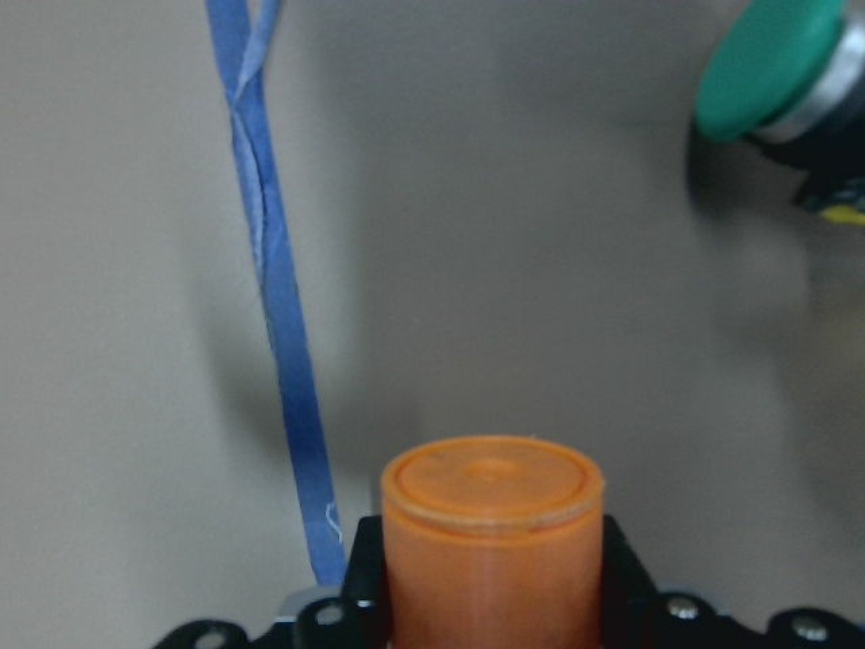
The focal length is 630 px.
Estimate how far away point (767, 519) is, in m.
0.197
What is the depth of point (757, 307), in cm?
18.7
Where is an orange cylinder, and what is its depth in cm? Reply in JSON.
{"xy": [493, 526], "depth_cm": 11.6}
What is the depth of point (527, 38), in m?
0.174
